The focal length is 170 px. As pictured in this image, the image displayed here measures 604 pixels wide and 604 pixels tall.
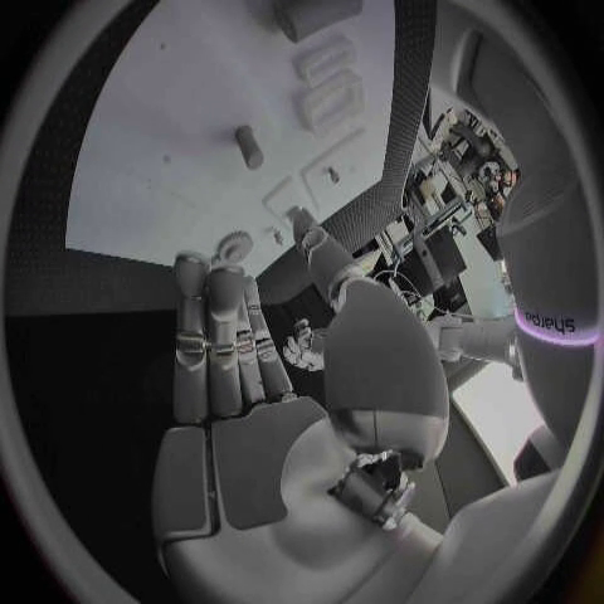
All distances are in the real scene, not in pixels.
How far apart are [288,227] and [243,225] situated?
0.099m

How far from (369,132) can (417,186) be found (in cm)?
119.8

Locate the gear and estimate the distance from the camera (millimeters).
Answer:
[233, 246], 254 millimeters

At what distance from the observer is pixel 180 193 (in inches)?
5.46

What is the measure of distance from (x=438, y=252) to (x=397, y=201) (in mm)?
913

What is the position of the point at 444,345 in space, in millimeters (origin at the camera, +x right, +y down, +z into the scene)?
(444, 108, 387)

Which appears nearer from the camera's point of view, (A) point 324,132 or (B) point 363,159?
(A) point 324,132

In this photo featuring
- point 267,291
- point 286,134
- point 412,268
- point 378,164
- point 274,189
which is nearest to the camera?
point 286,134

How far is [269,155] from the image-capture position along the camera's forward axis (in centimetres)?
16.8

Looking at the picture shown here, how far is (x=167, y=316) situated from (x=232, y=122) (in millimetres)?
350

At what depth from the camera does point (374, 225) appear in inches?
22.14

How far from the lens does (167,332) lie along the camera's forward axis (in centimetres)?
30.3

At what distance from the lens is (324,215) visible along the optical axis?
1.123 feet

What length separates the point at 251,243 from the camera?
274 millimetres

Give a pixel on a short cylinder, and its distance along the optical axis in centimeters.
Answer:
(249, 147), 11.4 centimeters

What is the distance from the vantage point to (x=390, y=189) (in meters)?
0.385

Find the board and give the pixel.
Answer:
(151, 189)

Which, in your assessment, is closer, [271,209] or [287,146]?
[287,146]

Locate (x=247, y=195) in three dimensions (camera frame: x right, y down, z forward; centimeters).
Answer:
(-6.8, -11.3, 20.2)

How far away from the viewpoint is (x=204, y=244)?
0.227 m
